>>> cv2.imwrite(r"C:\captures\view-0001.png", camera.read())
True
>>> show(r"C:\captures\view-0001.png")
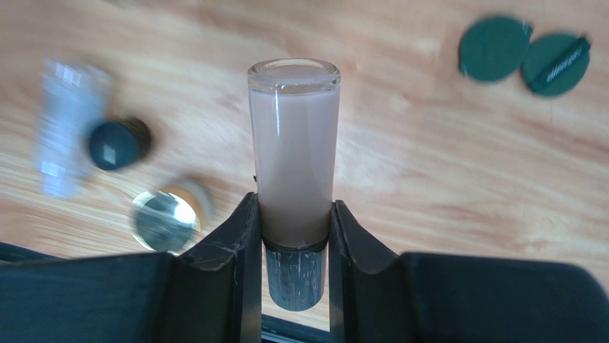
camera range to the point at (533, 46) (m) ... 0.252
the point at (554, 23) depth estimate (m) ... 0.250
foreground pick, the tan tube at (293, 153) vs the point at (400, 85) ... tan tube at (293, 153)
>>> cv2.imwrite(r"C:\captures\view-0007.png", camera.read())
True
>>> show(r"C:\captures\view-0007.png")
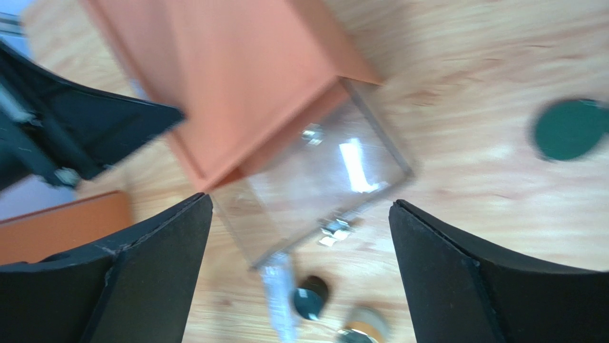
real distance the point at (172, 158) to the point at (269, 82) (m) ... 0.322
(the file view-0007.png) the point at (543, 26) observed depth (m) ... 0.259
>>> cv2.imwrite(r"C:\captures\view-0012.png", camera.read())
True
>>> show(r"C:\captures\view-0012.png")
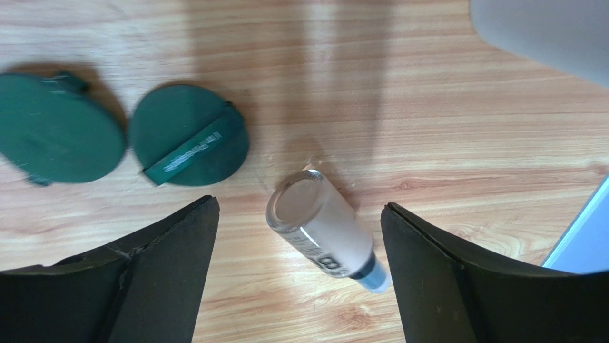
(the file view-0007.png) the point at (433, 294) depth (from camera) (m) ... 0.099
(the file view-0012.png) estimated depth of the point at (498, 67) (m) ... 0.146
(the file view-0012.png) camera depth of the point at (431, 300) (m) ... 0.091
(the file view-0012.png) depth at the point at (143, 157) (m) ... 0.136
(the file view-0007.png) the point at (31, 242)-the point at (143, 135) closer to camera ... point at (143, 135)
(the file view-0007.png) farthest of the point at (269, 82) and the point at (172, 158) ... point at (172, 158)
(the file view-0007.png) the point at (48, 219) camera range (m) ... 0.446
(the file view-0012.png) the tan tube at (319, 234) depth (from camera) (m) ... 0.146
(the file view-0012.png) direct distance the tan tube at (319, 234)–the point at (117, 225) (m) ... 0.110
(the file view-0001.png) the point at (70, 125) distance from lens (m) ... 0.252
